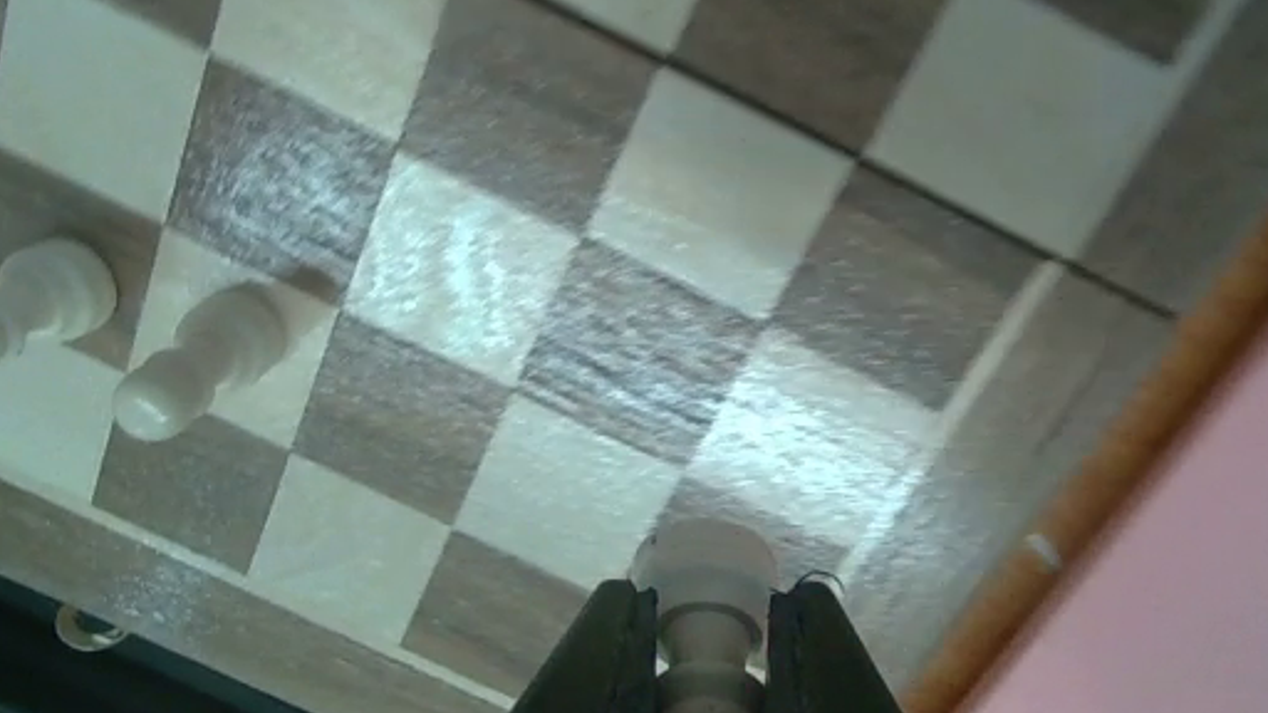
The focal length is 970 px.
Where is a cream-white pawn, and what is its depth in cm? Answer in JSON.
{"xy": [229, 340], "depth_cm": 14.8}
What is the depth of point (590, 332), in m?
0.152
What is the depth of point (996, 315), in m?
0.144
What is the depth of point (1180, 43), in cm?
12.8
